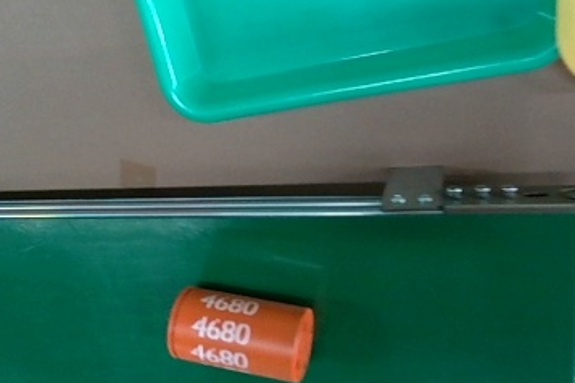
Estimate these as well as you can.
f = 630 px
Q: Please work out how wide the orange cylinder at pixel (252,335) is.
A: I'd say 0.044 metres.
